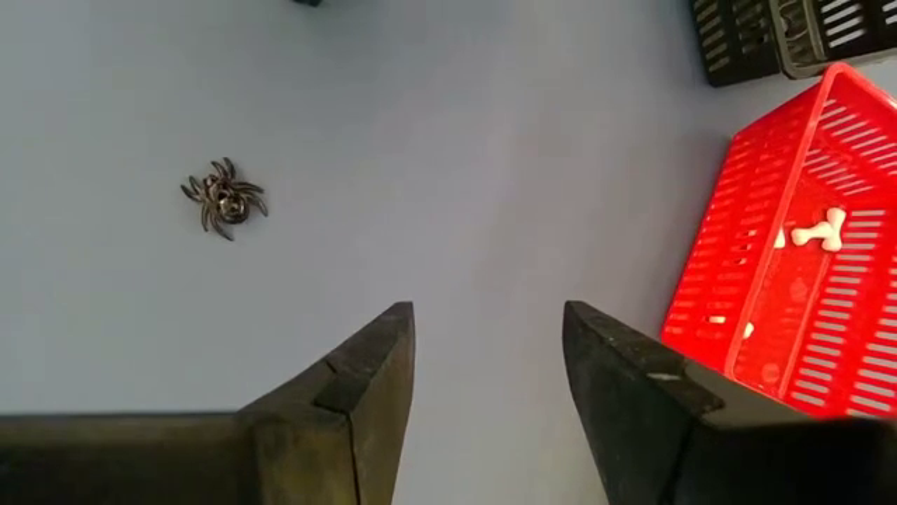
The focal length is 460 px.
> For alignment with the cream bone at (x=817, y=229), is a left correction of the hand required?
no
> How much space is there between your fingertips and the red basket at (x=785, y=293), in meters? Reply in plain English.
The distance separating the red basket at (x=785, y=293) from the fingertips is 0.231 meters.
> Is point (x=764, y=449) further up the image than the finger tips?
No.
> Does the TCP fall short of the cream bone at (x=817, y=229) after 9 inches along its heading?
no
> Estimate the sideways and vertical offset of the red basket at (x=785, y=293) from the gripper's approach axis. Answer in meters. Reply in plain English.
Aligning the claw with the red basket at (x=785, y=293) in gripper coordinates takes 0.180 meters right and 0.056 meters down.
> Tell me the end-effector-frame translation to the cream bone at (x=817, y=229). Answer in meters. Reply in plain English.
The hand-frame displacement from the fingertips to the cream bone at (x=817, y=229) is 0.200 meters right, 0.023 meters down and 0.150 meters forward.
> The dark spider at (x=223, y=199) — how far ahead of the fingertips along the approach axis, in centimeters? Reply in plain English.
Counting only the direction the gripper points, the dark spider at (x=223, y=199) is ahead of the jaw tips by 8.7 centimeters.
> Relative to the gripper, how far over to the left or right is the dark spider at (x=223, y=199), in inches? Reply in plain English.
Measured left/right from the fingertips, the dark spider at (x=223, y=199) sits 4.1 inches left.
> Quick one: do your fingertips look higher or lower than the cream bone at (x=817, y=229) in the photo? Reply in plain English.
In the photo, the fingertips appear lower than the cream bone at (x=817, y=229).
